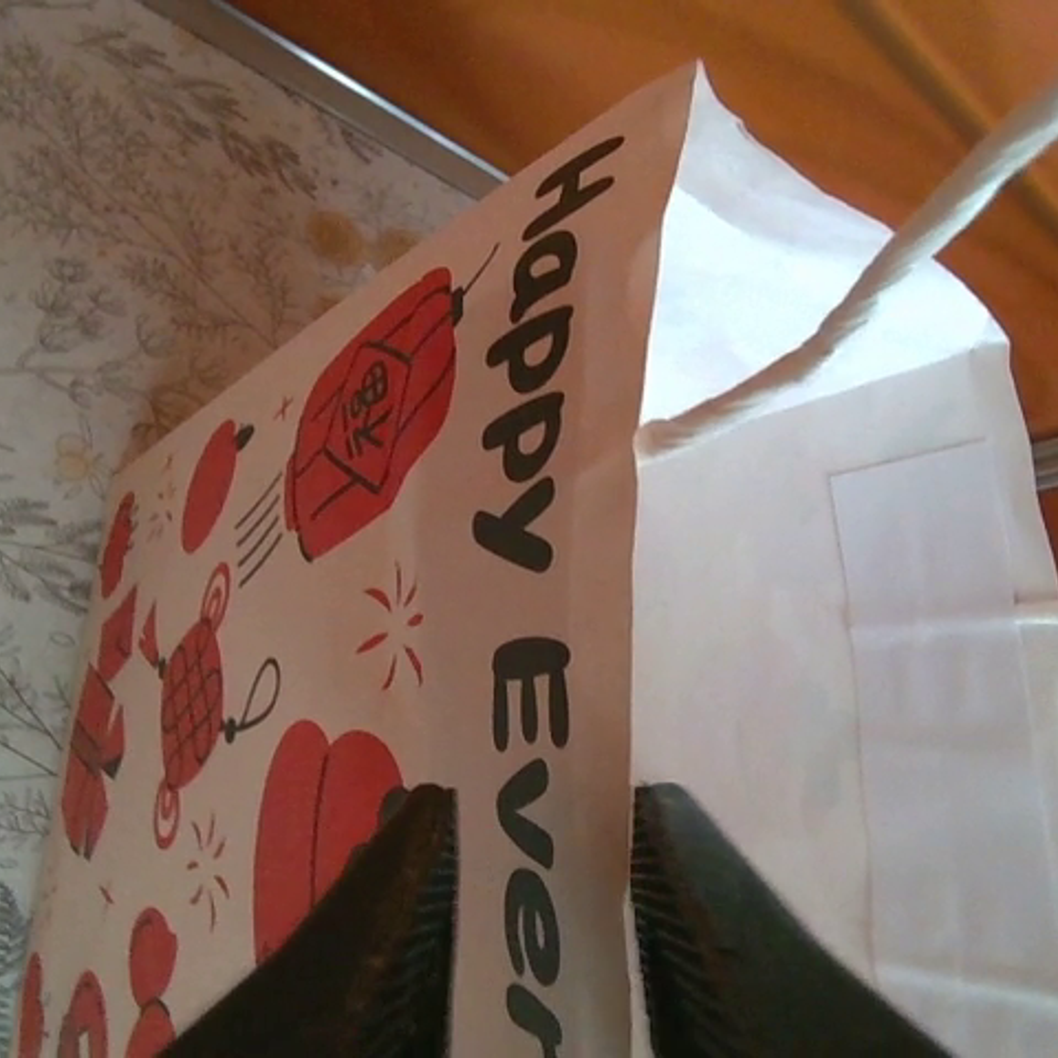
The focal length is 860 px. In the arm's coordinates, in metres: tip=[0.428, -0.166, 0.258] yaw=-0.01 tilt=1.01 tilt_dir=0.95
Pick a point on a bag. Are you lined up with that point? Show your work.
Bag: at (424, 574)
Where the gripper would land if lowered vertically: (545, 822)
Gap right in the image ≈ 0.006 m, after correcting for the viewing angle (in raw pixels, the point is left of the landing spot)
Gap up in the image ≈ 0.037 m
Image right, in the arm's axes = (cos(yaw), sin(yaw)) = (cos(-0.01), sin(-0.01)) = (1.000, -0.010)
Image up, in the arm's axes = (-sin(yaw), cos(yaw)) = (0.010, 1.000)
Move = gap right × image right + gap up × image up = 0.006 × (1.000, -0.010) + 0.037 × (0.010, 1.000) = (0.006, 0.037) m
Target = tip + move = (0.428, -0.166) + (0.006, 0.037) = (0.434, -0.129) m
Length of the move = √(0.006² + 0.037²) = 0.037 m
Lined up (within 0.02 m)? 0.037 ≥ 0.02, so no
